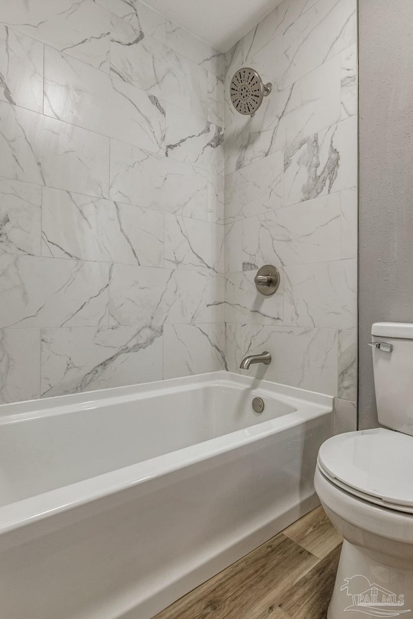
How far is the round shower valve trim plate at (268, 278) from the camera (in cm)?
181.6
